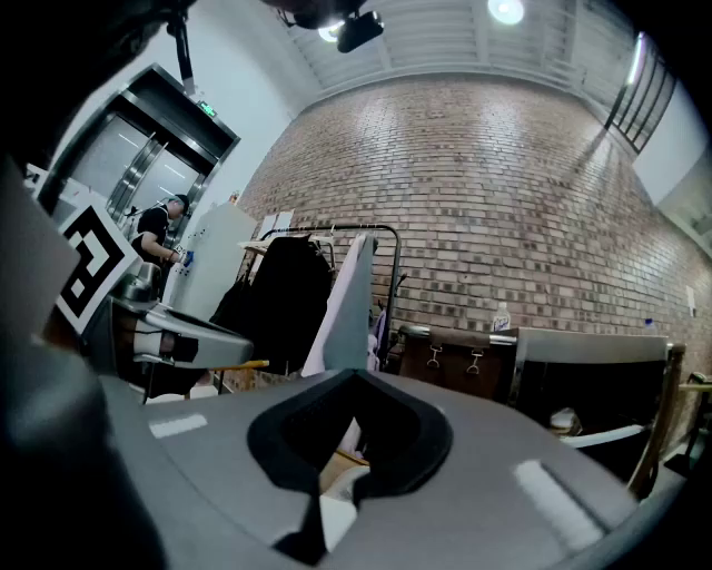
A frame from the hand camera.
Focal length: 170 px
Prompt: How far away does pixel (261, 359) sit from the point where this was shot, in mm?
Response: 612 millimeters, roughly.

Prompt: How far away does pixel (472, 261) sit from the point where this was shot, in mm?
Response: 807 millimeters, roughly.

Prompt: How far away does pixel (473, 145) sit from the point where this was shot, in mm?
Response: 1011 millimeters, roughly.

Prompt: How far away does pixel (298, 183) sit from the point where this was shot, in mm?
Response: 1620 millimeters, roughly.

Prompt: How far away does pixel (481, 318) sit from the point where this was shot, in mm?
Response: 713 millimeters, roughly.

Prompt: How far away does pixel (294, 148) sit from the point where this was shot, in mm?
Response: 2057 millimeters, roughly.

